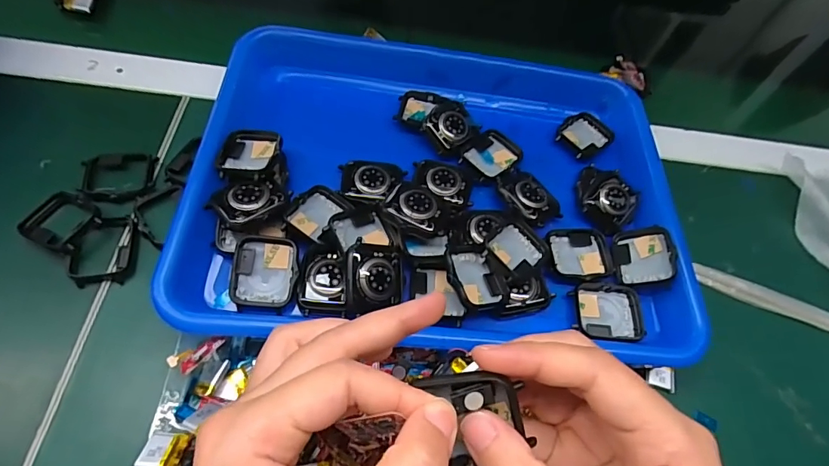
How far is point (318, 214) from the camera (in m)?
0.285
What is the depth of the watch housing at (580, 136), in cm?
36.4
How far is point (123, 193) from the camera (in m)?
0.298
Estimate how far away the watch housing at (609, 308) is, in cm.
28.8
